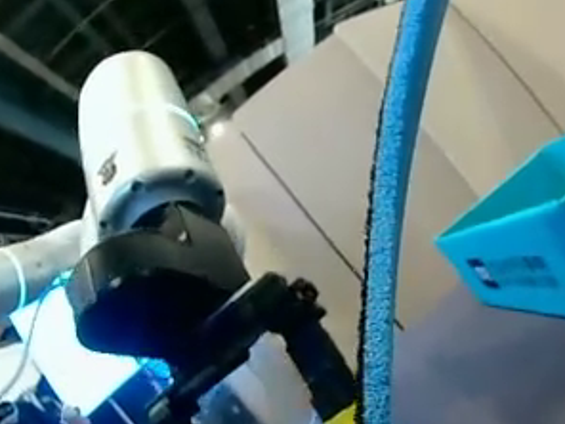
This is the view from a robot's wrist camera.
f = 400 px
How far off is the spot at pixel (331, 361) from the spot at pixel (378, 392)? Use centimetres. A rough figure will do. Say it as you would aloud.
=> Eleven centimetres.
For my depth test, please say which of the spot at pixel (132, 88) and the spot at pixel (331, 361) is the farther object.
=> The spot at pixel (132, 88).
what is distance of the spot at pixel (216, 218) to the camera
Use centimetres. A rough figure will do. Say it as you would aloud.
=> Twenty-eight centimetres.
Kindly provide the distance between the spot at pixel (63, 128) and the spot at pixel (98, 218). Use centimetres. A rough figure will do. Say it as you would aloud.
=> Five hundred fifty-seven centimetres.
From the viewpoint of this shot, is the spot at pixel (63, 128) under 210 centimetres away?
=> No.
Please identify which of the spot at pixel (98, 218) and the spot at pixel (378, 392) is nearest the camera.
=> The spot at pixel (378, 392).
